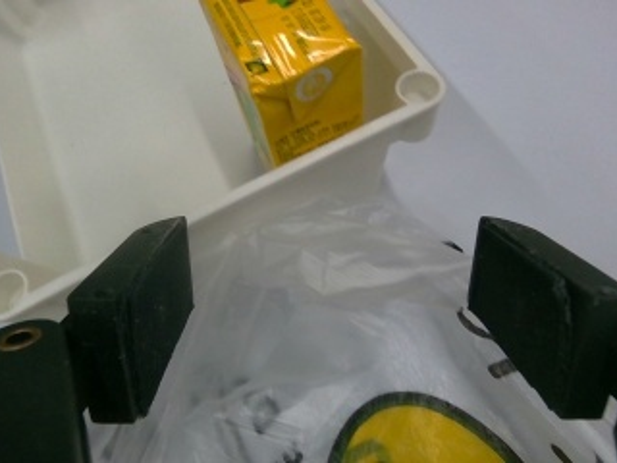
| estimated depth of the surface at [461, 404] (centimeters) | 18.6 |
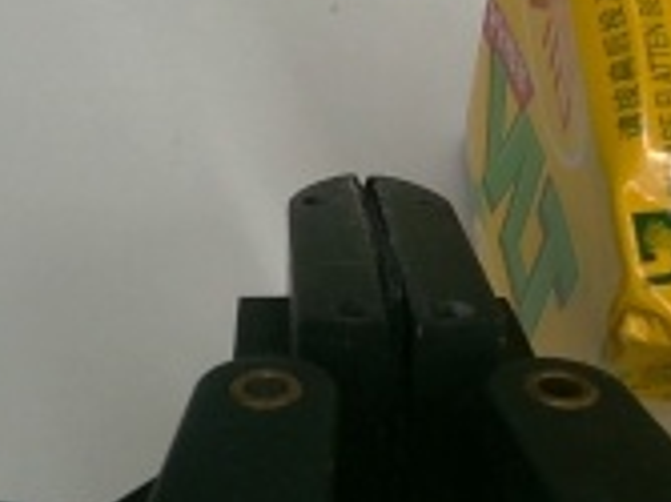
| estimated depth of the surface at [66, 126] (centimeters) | 20.4 |
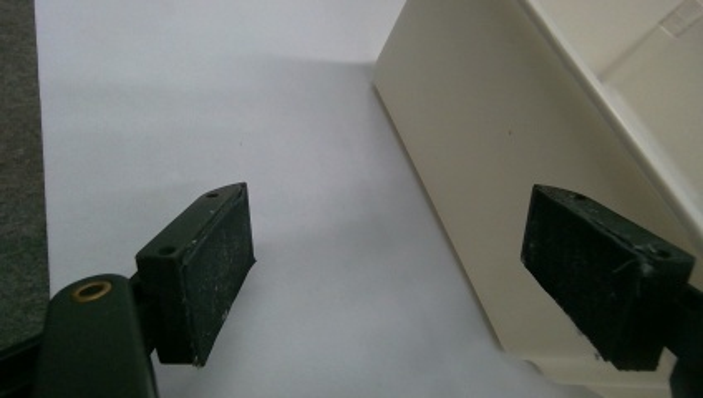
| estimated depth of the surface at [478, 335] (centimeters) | 14.3 |
